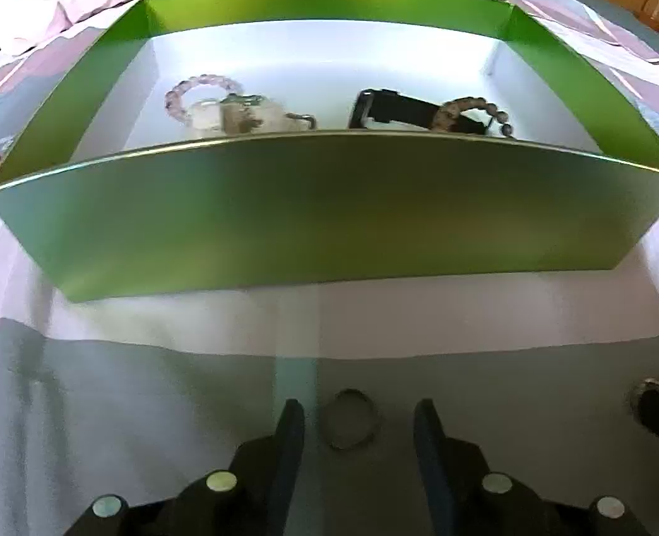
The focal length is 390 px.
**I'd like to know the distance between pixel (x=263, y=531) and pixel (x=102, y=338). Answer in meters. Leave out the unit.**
0.115

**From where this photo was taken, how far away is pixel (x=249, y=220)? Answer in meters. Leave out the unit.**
0.121

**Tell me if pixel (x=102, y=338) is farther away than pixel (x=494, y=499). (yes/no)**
Yes

